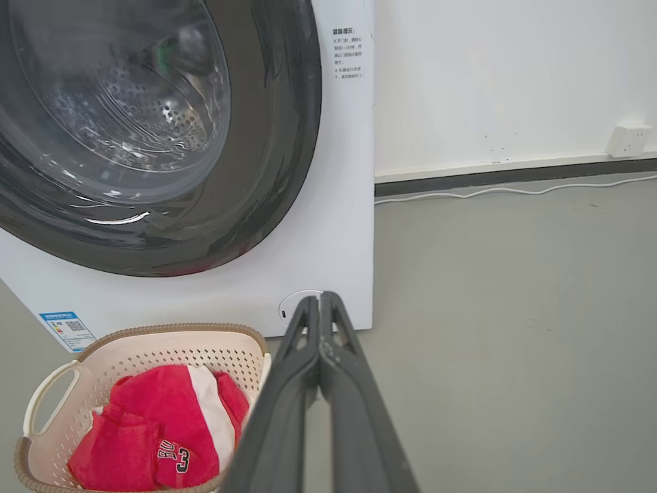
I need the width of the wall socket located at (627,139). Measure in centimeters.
roughly 8.8 centimeters

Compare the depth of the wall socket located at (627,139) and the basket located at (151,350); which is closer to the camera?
The closer one is the basket.

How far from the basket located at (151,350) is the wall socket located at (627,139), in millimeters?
About 1131 millimeters, straight-line.

